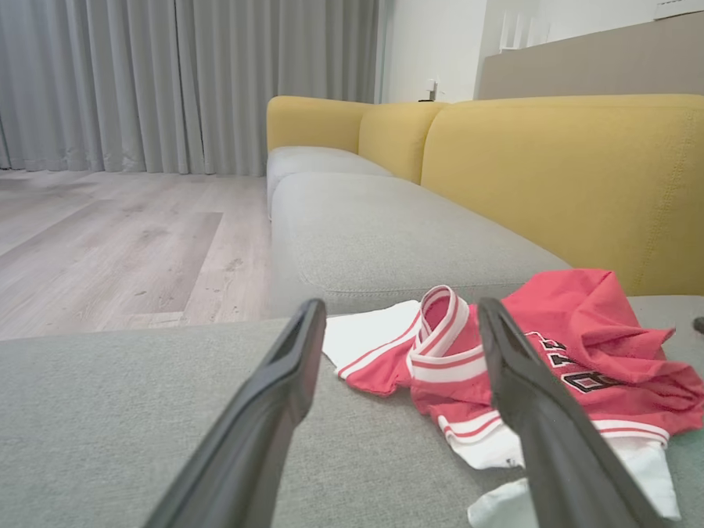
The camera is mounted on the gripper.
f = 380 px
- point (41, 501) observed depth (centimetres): 21
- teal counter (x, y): not visible
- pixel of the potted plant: not visible
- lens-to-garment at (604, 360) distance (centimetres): 26
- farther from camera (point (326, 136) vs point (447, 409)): point (326, 136)
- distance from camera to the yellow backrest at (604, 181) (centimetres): 70
